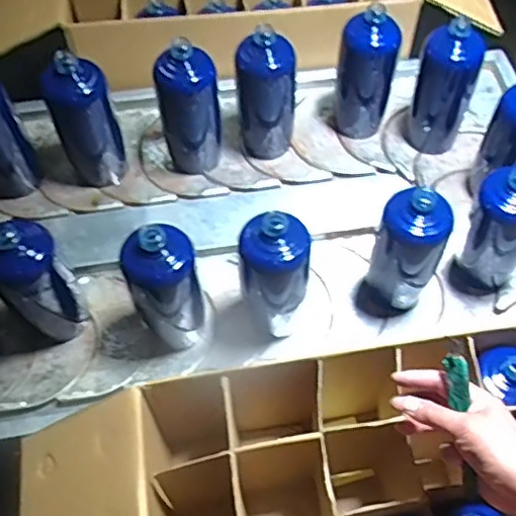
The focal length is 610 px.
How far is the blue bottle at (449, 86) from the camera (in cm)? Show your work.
Opposite edges: (463, 17), (424, 153)
Actual span ≈ 21.1 cm
Span in pixels = √((463 − 424)² + (153 − 17)²) = 141 px
Depth = focal length × actual span / span in pixels = 610 × 21.1 / 141 = 91.3 cm
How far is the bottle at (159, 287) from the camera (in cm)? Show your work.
Opposite edges: (144, 224), (186, 349)
Actual span ≈ 15.3 cm
Span in pixels = √((186 − 144)² + (349 − 224)²) = 132 px
Depth = focal length × actual span / span in pixels = 610 × 15.3 / 132 = 70.7 cm
